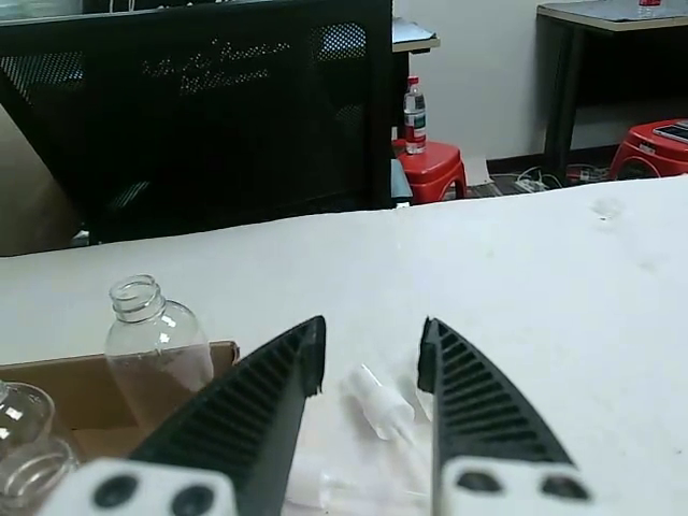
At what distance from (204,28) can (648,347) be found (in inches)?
19.69

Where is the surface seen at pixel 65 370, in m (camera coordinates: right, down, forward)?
(-0.152, 0.066, 0.271)

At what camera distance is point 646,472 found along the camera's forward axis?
8.95 inches

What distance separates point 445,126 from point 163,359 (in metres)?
1.856

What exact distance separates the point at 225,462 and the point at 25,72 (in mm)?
597

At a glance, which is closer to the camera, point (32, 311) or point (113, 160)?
point (32, 311)

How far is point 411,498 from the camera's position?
8.96 inches

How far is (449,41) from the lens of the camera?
5.729ft

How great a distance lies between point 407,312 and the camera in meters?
0.343

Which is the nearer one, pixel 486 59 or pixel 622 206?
pixel 622 206

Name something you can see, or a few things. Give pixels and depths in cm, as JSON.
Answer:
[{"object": "bottle", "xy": [157, 353], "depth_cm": 20.5}]

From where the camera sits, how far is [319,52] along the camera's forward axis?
1.815ft

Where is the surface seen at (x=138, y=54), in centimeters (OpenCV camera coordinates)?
(-21.9, -21.5, 53.3)

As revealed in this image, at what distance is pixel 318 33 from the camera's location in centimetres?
54.0

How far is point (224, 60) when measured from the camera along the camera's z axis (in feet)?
1.795

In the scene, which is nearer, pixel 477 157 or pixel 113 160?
pixel 113 160

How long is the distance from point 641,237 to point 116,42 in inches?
21.28

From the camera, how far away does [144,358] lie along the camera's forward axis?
0.673 ft
